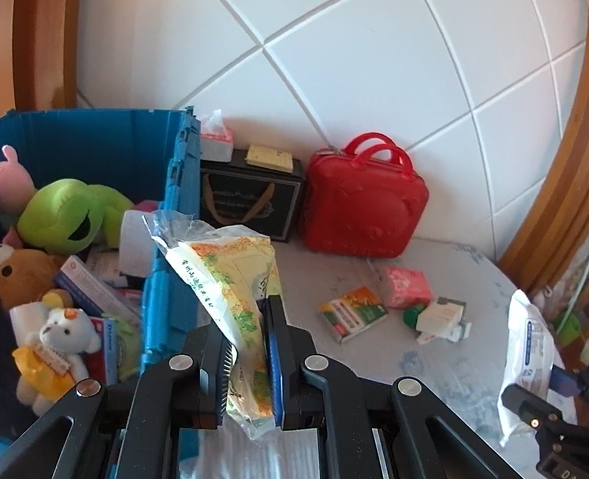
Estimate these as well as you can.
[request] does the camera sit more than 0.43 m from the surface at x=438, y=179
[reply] yep
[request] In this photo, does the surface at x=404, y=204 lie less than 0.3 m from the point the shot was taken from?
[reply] nope
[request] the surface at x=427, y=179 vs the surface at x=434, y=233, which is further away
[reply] the surface at x=434, y=233
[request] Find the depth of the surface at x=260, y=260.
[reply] 0.117 m
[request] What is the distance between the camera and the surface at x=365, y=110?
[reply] 0.687 m
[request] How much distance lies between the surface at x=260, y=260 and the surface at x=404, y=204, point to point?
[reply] 0.619 m
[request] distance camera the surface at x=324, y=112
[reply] 0.679 m
